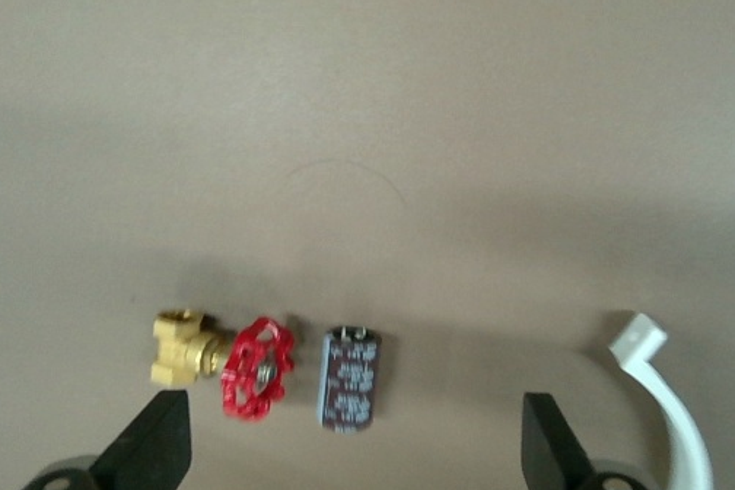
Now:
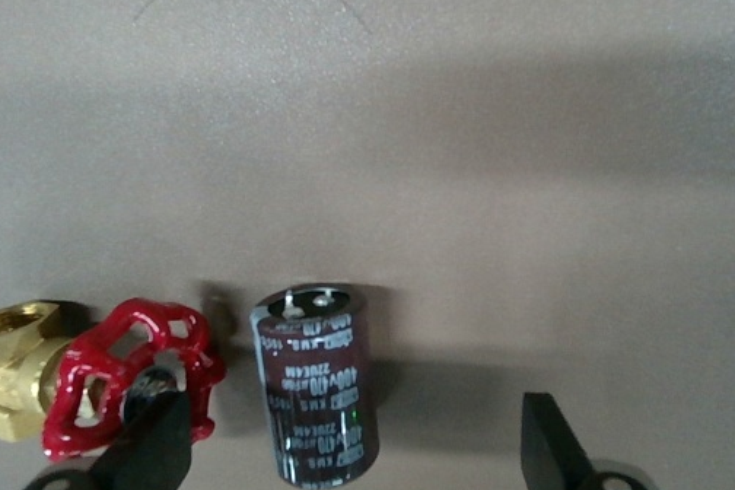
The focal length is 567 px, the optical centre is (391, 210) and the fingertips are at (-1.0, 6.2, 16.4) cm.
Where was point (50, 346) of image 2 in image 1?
[204, 335]
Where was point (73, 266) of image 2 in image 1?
[214, 294]
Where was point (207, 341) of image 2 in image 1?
[291, 347]
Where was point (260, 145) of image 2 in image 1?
[337, 251]
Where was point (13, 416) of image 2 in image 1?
[174, 372]
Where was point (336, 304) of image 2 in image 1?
[368, 337]
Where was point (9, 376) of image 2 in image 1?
[181, 348]
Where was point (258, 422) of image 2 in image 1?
[302, 396]
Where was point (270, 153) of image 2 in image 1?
[342, 255]
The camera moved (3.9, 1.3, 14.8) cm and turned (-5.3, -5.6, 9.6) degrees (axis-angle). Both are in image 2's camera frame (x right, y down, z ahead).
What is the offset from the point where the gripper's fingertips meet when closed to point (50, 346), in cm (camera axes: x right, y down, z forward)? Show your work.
In image 1: (204, 335)
Lens distortion: small
Corrected for the turn = (204, 335) rotated by (5.3, 5.6, -9.6) degrees = (284, 302)
Parallax in x = 284 − 50 = 234 px
Pixels from centre = 284 − 391 = -107 px
Depth = (focal length × move right − pixels from centre × move ahead) ÷ parallax = (567 × 3.9 − (-107) × 14.8) ÷ 234 = (2211.3 − (-1583.6)) ÷ 234 = 3794.9 ÷ 234 = 16.2 cm
Right of the camera = (x − centre x) × depth ÷ focal length = (50 − 391) × 16.2 ÷ 567 = -9.7 cm
Down from the camera = (y − centre y) × depth ÷ focal length = (346 − 210) × 16.2 ÷ 567 = 3.9 cm
From the fingertips = (right, down, depth) − fingertips = (-9.7, 3.9, 16.2) − (-1.0, 6.2, 16.4) = (-8.7, -2.3, -0.2) cm
Between the fingers? no
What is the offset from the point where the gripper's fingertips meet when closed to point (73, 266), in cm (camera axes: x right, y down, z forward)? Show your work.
In image 1: (214, 294)
Lens distortion: small
Corrected for the turn = (214, 294) rotated by (5.3, 5.6, -9.6) degrees = (286, 263)
Parallax in x = 286 − 73 = 213 px
Pixels from centre = 286 − 391 = -105 px
Depth = (focal length × move right − pixels from centre × move ahead) ÷ parallax = (567 × 3.9 − (-105) × 14.8) ÷ 213 = (2211.3 − (-1554)) ÷ 213 = 3765.3 ÷ 213 = 17.7 cm
Right of the camera = (x − centre x) × depth ÷ focal length = (73 − 391) × 17.7 ÷ 567 = -9.9 cm
Down from the camera = (y − centre y) × depth ÷ focal length = (266 − 210) × 17.7 ÷ 567 = 1.7 cm
From the fingertips = (right, down, depth) − fingertips = (-9.9, 1.7, 17.7) − (-1.0, 6.2, 16.4) = (-8.9, -4.5, 1.3) cm
Between the fingers? no
